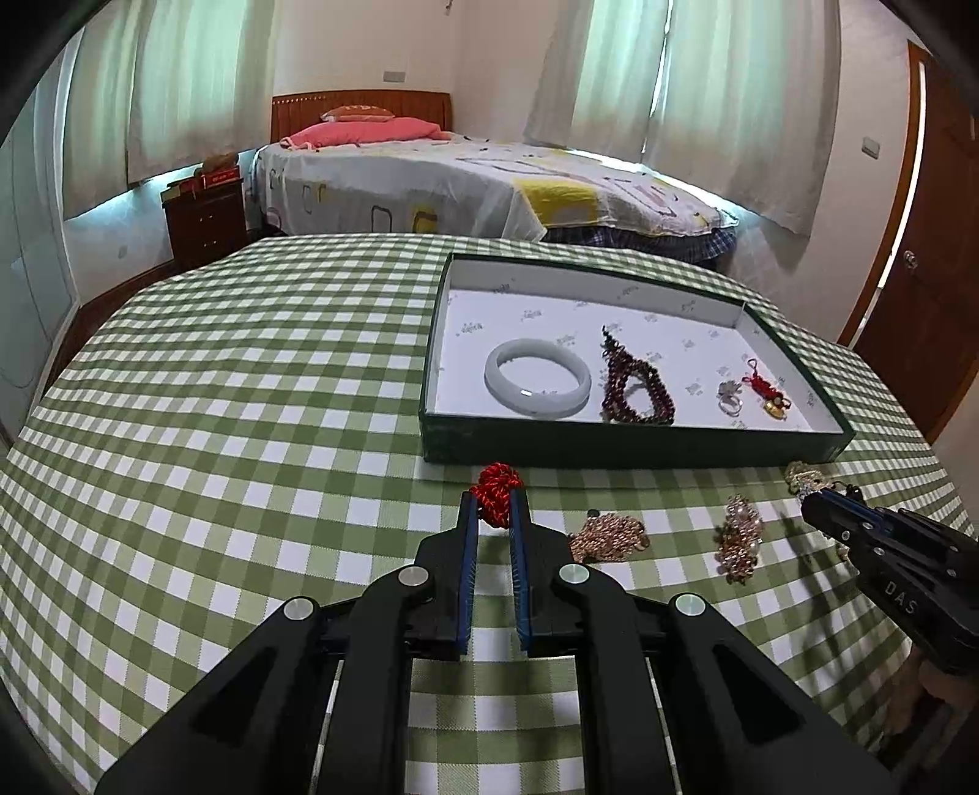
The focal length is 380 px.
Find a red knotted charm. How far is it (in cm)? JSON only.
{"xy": [497, 487], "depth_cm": 12.1}
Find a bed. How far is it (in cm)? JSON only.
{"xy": [465, 184], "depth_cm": 58.2}
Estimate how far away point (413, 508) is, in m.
0.17
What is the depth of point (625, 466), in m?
0.20
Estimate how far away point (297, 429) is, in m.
0.19
